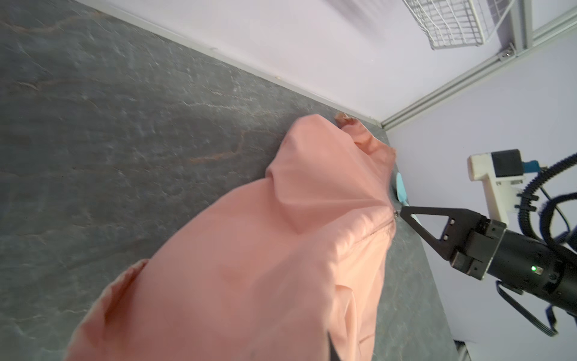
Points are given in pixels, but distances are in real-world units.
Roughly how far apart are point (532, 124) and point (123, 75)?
90.8 cm

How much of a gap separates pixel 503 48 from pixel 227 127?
770 mm

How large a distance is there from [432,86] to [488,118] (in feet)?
0.59

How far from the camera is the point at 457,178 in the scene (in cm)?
65.4

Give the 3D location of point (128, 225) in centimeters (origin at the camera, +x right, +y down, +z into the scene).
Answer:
(-17.7, 4.8, 21.9)

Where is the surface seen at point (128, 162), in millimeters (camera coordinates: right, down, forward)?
(-192, -17, 237)

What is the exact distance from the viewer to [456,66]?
1.958 ft

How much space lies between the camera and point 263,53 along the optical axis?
428 mm

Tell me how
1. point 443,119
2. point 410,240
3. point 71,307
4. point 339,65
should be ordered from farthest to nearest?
point 443,119 → point 410,240 → point 339,65 → point 71,307

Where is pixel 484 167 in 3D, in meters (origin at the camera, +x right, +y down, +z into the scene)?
(0.223, -0.011, 0.234)

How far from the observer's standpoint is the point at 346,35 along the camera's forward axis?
429mm

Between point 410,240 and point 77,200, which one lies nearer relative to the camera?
point 77,200

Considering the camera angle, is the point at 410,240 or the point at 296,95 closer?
the point at 296,95

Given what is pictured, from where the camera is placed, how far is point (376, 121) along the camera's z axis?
0.77m

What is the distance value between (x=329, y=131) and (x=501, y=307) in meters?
0.69

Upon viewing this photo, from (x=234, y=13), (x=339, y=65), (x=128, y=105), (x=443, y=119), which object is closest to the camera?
(x=128, y=105)

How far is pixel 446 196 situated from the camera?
2.213 ft

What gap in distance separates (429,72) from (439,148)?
0.24m

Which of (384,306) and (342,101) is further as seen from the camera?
(342,101)

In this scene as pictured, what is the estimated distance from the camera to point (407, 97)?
27.19 inches

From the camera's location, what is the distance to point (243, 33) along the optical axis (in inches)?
15.06

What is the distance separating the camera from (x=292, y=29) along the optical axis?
39.3cm

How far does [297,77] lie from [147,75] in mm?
323
